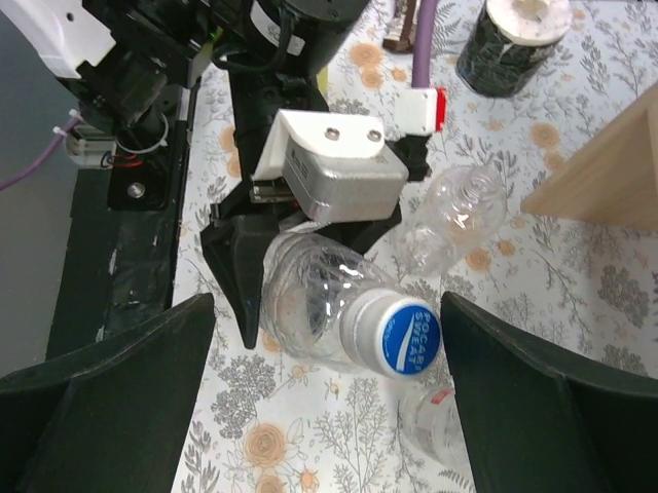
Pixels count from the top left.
> How broad is the white cap located at (389, 328)? No need to be exact.
The estimated width of the white cap located at (389, 328) is 0.04 metres.
> Need to know the nearer one: the bottle located at (463, 210) or the white cap located at (389, 328).
In the comparison between the bottle located at (463, 210) and the white cap located at (389, 328), the closer to the camera is the white cap.
